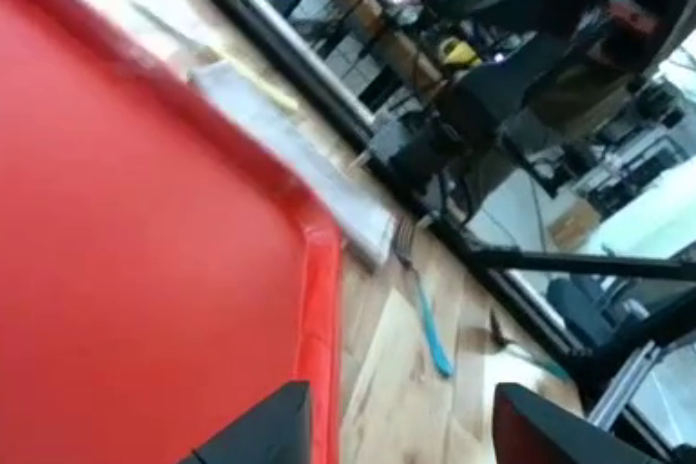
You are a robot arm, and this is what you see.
<question>Determine the axial distance between the fingertips and the tray near (316, 343). Give it in meters. Roughly is fine.</question>
<answer>0.27 m more.</answer>
